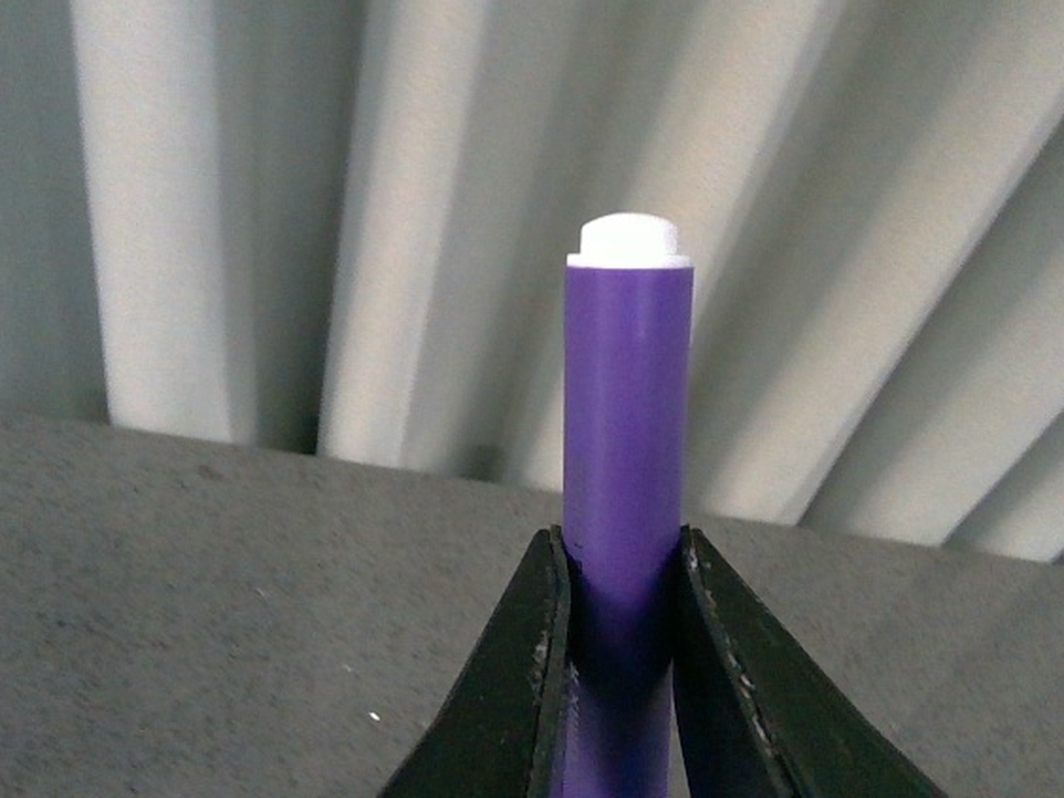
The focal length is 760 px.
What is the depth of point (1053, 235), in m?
0.423
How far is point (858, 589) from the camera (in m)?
0.492
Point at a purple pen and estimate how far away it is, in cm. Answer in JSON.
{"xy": [630, 275], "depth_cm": 8.4}
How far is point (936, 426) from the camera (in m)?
0.504
